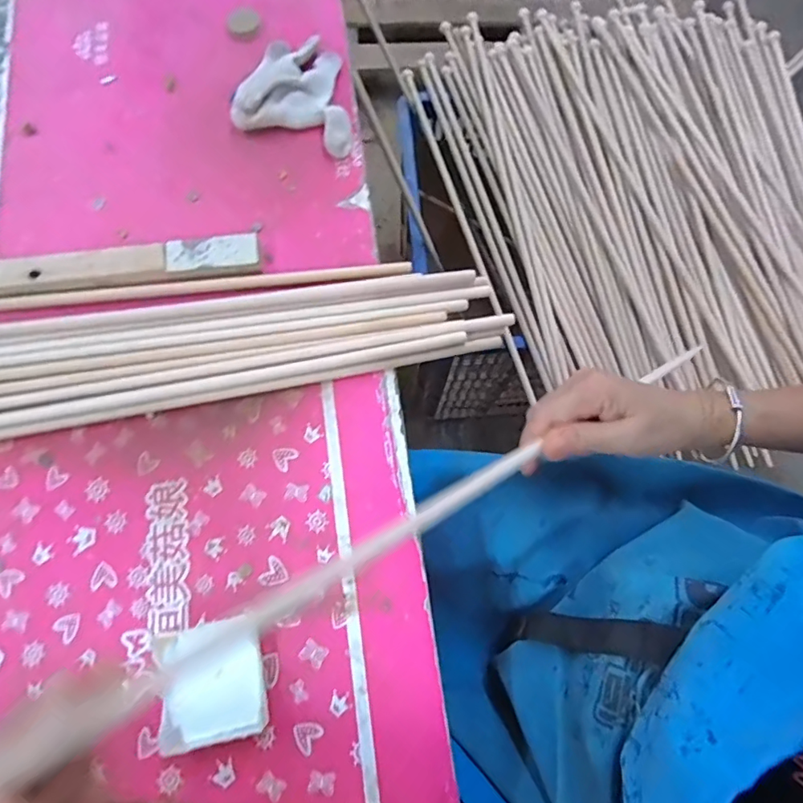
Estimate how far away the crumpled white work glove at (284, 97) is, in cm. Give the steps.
Opposite edges: (229, 115), (349, 115)
Actual size ≈ 11.9 cm
Size in pixels = 349 − 229 = 120 px
Focal length ≈ 500 px
Depth = focal length × actual size ÷ size in pixels = 500 × 11.9 ÷ 120 = 49.6 cm
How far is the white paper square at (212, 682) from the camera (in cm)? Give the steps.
Opposite edges: (211, 622), (211, 746)
Actual size ≈ 8.9 cm
Size in pixels = 746 − 622 = 124 px
Depth = focal length × actual size ÷ size in pixels = 500 × 8.9 ÷ 124 = 35.9 cm
